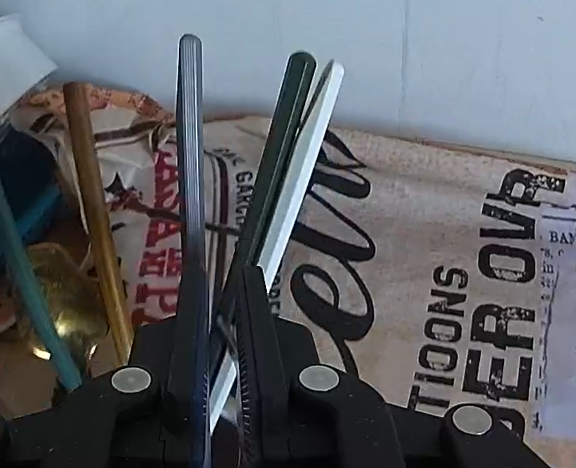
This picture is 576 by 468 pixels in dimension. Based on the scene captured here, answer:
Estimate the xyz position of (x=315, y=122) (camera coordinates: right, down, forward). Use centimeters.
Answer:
(0.8, -3.0, 13.0)

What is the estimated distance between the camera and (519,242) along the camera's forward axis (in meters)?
0.310

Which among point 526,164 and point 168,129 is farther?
point 168,129

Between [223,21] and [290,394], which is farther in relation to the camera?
[223,21]

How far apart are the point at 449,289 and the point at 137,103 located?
0.250m

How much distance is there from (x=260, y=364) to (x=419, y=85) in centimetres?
24.3

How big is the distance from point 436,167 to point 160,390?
0.786 feet

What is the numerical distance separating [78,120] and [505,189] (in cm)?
23.7

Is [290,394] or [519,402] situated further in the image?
[519,402]

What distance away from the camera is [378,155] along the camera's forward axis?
28.8 cm

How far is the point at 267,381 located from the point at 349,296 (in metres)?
0.221

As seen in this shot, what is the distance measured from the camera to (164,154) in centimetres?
37.0

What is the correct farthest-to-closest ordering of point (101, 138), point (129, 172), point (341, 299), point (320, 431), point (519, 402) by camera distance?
point (129, 172) > point (101, 138) > point (341, 299) > point (519, 402) > point (320, 431)

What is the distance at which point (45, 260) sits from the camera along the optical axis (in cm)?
14.7

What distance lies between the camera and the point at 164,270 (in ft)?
1.057

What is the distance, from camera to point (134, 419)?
0.243ft

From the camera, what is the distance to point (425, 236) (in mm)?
321

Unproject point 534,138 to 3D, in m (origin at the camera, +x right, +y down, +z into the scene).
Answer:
(0.161, -0.055, 0.287)

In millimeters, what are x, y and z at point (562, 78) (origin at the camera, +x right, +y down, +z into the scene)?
(166, -83, 249)

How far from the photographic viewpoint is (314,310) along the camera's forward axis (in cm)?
29.6

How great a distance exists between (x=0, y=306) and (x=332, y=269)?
0.708 ft

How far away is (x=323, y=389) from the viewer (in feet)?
0.264

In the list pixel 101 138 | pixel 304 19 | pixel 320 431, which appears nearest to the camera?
pixel 320 431
